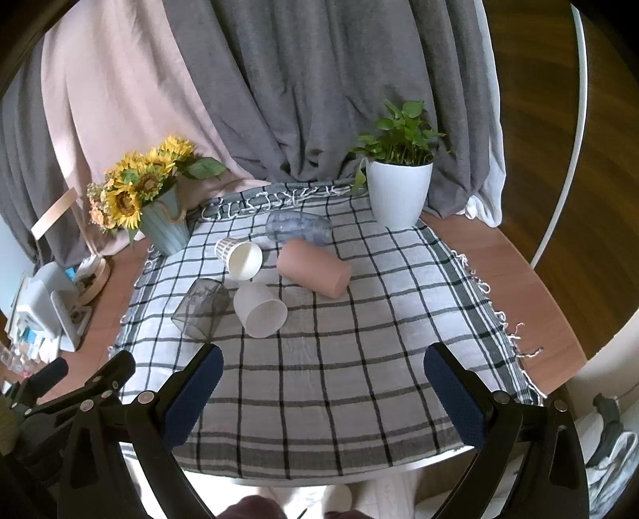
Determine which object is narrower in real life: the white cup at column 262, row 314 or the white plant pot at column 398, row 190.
The white cup
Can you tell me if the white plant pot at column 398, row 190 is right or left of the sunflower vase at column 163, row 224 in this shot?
Right
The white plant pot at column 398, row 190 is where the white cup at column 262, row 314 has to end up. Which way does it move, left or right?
Right
